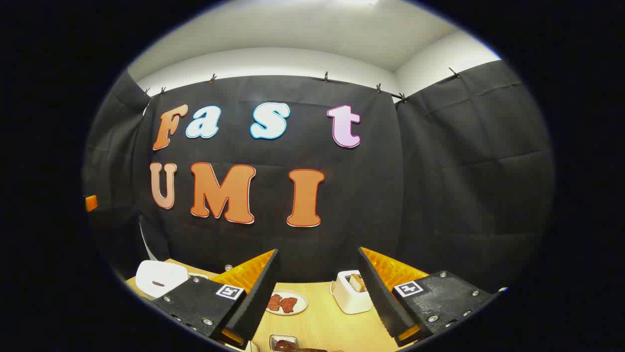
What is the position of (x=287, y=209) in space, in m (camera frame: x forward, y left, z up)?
(0.716, 0.116, -0.173)

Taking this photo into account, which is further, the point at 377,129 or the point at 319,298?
the point at 377,129

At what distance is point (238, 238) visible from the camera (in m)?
0.667

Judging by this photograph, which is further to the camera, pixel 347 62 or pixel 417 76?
pixel 347 62

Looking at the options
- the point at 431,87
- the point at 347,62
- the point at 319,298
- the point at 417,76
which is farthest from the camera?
the point at 347,62

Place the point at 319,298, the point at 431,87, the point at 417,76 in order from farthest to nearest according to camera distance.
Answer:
the point at 417,76
the point at 431,87
the point at 319,298

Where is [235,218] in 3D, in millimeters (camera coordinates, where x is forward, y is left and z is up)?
(673, 367, -227)

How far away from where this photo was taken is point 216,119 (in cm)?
69.8

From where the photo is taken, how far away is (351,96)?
831 millimetres

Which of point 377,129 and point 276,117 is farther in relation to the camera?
point 377,129

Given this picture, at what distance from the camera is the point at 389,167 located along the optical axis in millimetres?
805

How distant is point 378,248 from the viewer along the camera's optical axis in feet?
2.471

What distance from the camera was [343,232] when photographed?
741mm

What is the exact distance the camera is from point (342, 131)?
30.91 inches

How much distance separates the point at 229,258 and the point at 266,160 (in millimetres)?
615

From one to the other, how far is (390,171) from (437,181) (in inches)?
10.83

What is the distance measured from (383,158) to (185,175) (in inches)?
42.56

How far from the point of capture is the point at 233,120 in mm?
712

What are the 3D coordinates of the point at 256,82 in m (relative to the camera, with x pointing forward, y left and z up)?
(0.750, 0.332, 0.628)

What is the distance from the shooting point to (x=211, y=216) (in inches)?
25.80

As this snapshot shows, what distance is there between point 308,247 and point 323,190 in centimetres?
32.9

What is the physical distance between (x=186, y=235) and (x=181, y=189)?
0.289 m

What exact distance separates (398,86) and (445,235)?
1.770 m
